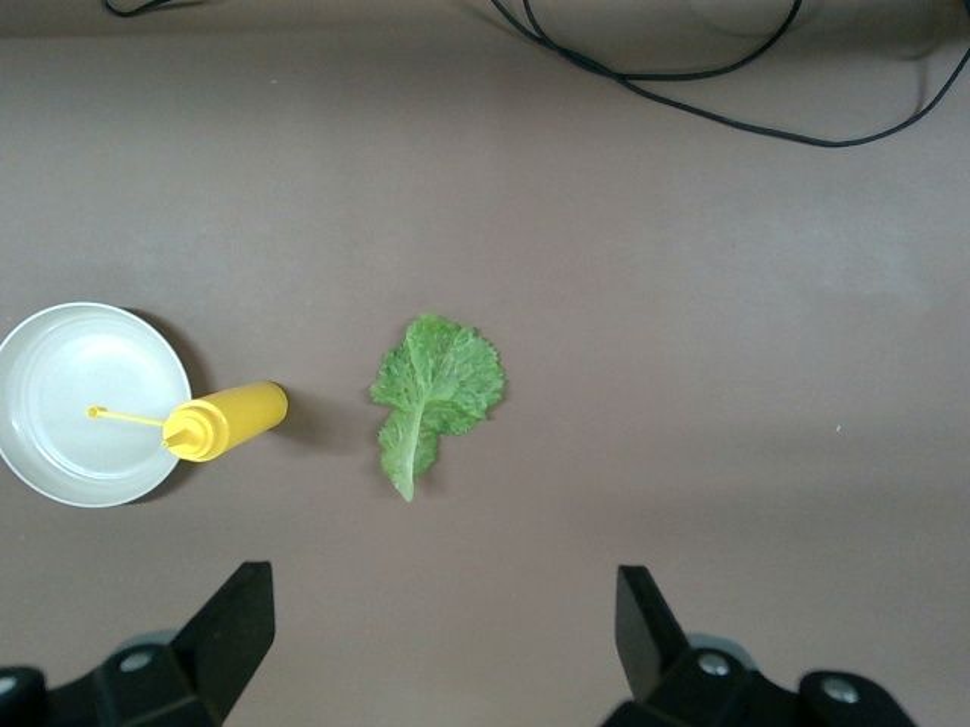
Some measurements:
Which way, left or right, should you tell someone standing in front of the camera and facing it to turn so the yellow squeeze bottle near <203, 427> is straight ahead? Right.
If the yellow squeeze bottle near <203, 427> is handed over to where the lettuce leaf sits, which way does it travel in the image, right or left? Right.
